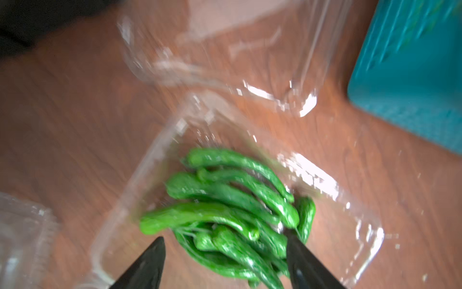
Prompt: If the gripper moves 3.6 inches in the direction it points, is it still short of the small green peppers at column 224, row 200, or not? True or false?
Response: false

